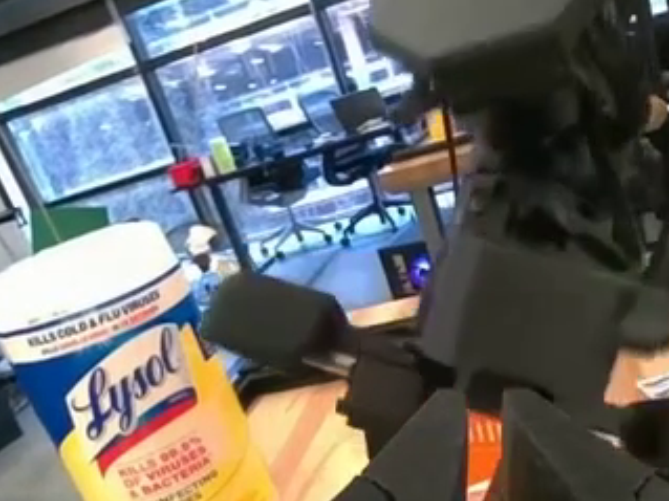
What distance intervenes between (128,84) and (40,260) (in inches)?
200.12

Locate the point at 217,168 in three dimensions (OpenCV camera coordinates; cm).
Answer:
(-82.3, -57.7, 509.6)

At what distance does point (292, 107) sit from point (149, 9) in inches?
46.39

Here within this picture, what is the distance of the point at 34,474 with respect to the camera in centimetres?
311.6

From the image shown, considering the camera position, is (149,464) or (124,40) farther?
(124,40)

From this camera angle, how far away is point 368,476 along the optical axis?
7.2 centimetres

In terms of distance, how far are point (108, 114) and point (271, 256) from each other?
1.607 meters

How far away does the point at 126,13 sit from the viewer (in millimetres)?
5072

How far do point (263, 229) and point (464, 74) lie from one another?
482.3cm

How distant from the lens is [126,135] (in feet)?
17.311

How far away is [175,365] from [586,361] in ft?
0.921

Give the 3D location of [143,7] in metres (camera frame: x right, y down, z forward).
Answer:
(-1.293, -1.668, 5.036)

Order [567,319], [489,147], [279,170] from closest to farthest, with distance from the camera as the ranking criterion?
[567,319]
[489,147]
[279,170]

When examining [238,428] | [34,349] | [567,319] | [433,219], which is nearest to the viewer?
[567,319]

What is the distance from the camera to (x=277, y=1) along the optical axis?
15.814 ft

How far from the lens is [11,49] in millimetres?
5297

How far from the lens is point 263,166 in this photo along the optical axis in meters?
4.847

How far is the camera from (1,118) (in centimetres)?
543.6

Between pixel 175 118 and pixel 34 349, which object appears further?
pixel 175 118

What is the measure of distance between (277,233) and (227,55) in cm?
128.2

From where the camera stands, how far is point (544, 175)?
0.205m

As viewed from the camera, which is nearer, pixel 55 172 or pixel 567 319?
pixel 567 319

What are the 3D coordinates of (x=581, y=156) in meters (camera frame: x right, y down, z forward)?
(0.076, -0.029, 0.204)
